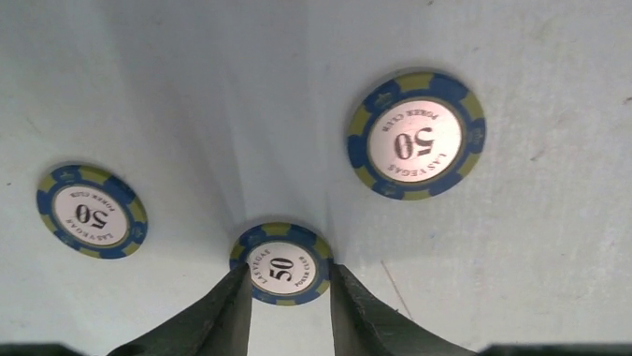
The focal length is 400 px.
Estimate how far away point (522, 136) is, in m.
0.118
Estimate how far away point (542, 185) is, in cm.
12.7
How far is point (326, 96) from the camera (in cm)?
11.6
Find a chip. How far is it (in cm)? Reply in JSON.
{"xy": [416, 132], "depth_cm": 11.7}
